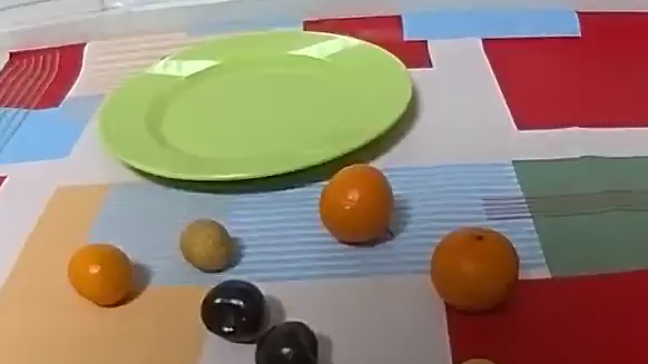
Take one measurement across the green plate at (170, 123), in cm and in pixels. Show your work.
Actual size ~ 22.3 cm
Opposite edges: (95, 123), (416, 95)
Size in pixels = sqrt((416 - 95)**2 + (123 - 95)**2) = 322 px
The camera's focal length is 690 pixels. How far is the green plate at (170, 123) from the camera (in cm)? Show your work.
Distance = focal length * actual size / size in pixels = 690 * 22.3 / 322 = 47.8 cm
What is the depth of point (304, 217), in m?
0.382
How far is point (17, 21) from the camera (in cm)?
58.8
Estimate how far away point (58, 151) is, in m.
0.464
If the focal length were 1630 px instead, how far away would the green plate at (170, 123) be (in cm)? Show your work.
Distance = focal length * actual size / size in pixels = 1630 * 22.3 / 322 = 112.9 cm
